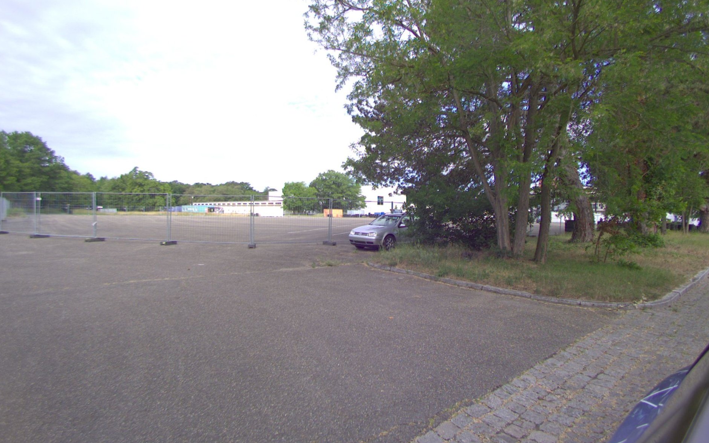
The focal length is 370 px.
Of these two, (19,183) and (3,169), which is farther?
(19,183)

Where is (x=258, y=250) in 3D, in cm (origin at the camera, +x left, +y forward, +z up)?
(346, 1346, -100)

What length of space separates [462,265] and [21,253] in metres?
12.9

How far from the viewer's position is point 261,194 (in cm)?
1462

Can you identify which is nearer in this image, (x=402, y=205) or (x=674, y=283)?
(x=674, y=283)

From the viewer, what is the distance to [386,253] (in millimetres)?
11904

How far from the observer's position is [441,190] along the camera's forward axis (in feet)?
39.2

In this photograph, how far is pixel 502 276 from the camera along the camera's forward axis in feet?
26.6

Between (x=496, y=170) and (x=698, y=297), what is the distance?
4.60 m

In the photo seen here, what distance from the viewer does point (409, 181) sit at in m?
19.6

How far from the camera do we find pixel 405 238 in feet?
42.4

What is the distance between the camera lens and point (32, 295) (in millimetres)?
6157

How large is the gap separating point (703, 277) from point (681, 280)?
1.73 meters

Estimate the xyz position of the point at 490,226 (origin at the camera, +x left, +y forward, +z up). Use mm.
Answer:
(-4300, 11879, -137)

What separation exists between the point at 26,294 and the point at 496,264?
931 cm

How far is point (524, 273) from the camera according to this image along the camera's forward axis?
819cm

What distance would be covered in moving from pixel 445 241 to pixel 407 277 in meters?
4.85

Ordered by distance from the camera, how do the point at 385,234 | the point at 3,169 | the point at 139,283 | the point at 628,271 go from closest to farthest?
the point at 139,283
the point at 628,271
the point at 385,234
the point at 3,169

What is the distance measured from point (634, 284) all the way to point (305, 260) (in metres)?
8.05

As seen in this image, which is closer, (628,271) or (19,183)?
(628,271)

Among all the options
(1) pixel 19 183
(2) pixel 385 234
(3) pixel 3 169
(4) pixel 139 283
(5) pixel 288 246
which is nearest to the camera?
(4) pixel 139 283

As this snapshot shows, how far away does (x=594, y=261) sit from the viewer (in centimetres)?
1103

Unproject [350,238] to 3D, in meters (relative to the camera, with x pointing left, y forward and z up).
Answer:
(0.14, 14.84, -0.66)
